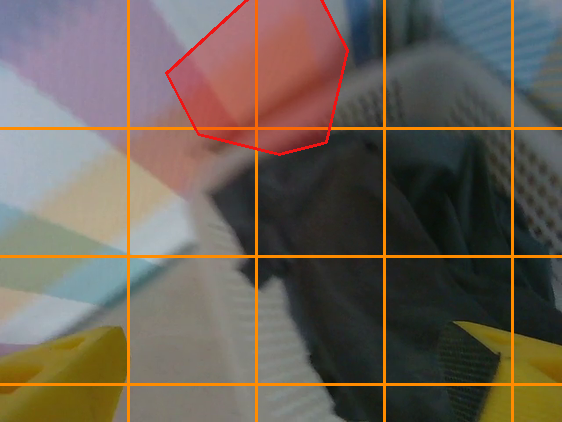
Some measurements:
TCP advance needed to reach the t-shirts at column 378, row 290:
113 millimeters
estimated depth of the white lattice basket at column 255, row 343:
259 millimeters
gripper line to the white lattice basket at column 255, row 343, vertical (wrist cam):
down by 130 millimeters
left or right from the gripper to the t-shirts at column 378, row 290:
right
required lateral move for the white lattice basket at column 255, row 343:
left
